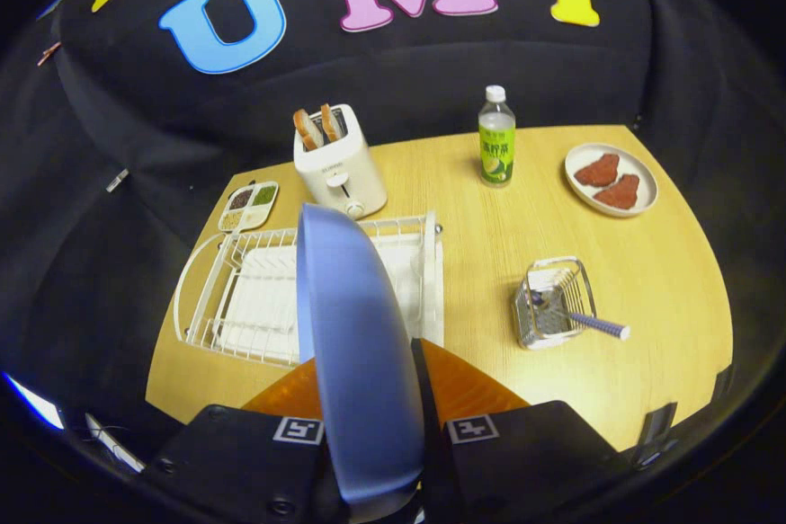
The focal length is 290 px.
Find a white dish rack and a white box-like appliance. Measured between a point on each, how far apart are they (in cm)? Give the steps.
White dish rack: pixel (243, 322), depth ≈ 44.8 cm
White box-like appliance: pixel (339, 173), depth ≈ 46.6 cm
Difference in the image plane ≈ 34.1 cm
Depth difference = 46.6 - 44.8 = 1.8 cm
Straight-line distance = √(difference in the image plane² + depth difference²) = √(34.1² + 1.8²) = 34.1 cm
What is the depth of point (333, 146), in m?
0.46
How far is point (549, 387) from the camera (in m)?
0.28
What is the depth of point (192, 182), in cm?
85.8
